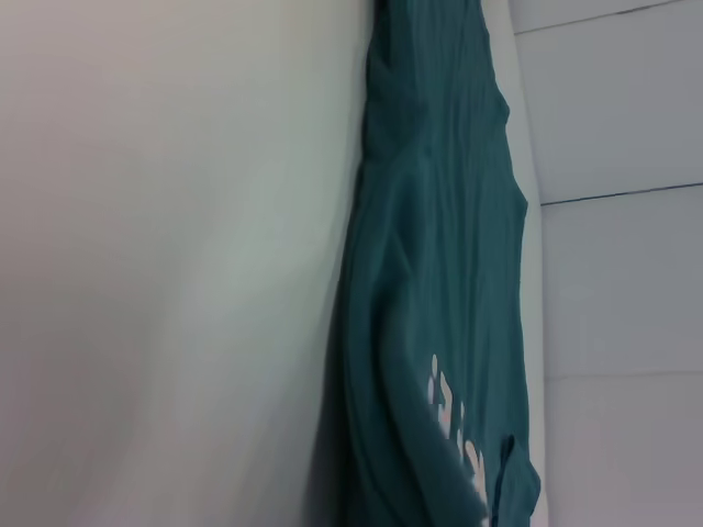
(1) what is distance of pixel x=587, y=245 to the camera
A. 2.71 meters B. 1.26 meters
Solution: B. 1.26 meters
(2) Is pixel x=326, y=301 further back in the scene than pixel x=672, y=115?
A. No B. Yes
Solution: A. No
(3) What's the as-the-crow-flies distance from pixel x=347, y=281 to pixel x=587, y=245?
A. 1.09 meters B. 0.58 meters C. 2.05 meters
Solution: A. 1.09 meters
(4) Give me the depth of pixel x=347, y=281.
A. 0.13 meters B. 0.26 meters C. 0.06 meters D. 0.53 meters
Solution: B. 0.26 meters
